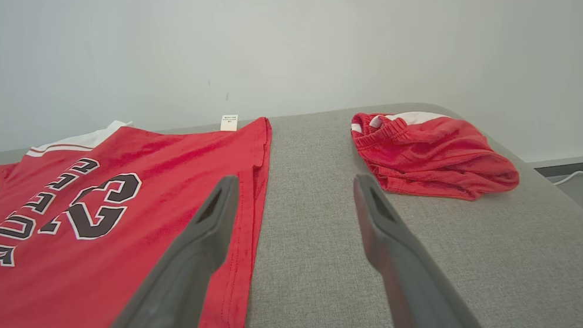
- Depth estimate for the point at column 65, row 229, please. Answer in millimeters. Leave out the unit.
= 289
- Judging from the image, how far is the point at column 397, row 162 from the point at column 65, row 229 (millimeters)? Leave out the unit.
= 336
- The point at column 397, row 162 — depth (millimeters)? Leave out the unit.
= 291
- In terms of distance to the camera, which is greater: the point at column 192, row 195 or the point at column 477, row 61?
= point at column 477, row 61
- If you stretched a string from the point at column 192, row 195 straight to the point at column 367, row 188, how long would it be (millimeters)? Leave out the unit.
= 255
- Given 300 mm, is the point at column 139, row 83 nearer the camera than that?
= No
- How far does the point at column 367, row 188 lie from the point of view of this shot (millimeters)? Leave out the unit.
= 99
